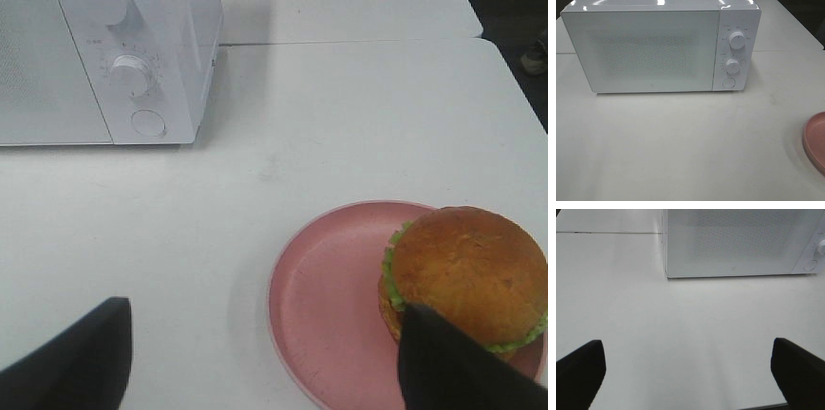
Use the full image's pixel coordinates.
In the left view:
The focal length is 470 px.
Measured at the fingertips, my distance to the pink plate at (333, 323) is 0.275 m.
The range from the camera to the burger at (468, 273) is 0.293 m.
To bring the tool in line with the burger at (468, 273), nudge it right.
